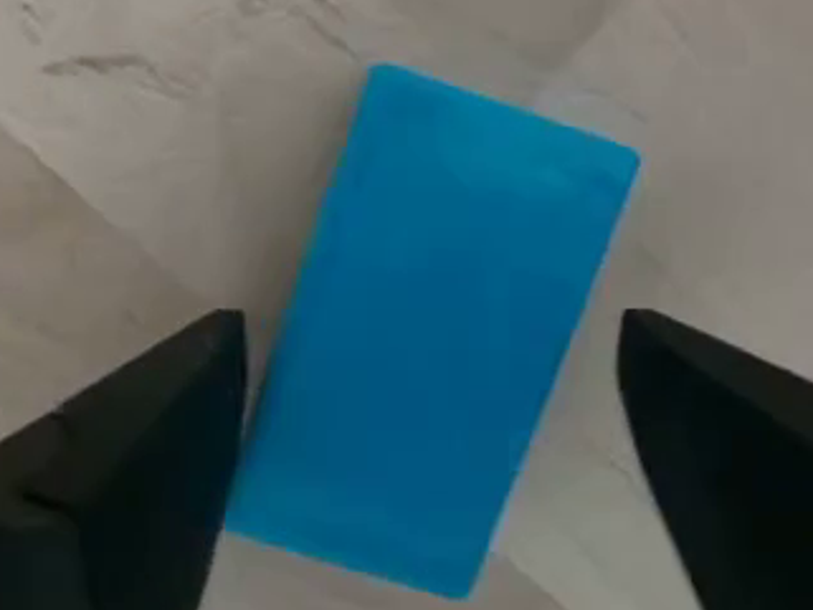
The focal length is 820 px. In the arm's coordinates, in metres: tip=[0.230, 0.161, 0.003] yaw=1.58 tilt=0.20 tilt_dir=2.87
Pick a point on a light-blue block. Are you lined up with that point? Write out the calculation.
Light-blue block: pixel (429, 330)
Spot straight below the gripper: (429, 341)
Error right in the picture ~ -0.001 m
Error up in the picture ~ 0.005 m
Picture right, in the arm's axes = (cos(yaw), sin(yaw)) = (cos(1.58), sin(1.58)) = (-0.009, 1.000)
Picture up, in the arm's axes = (-sin(yaw), cos(yaw)) = (-1.000, -0.009)
Move = error right * picture right + error up * picture up = -0.001 * (-0.009, 1.000) + 0.005 * (-1.000, -0.009) = (-0.005, -0.001) m
New position = tip + move = (0.230, 0.161) + (-0.005, -0.001) = (0.225, 0.160) m
Distance to move = sqrt((-0.005)**2 + (-0.001)**2) = 0.005 m
Lined up (within 0.02 m)? 0.005 < 0.02, so yes
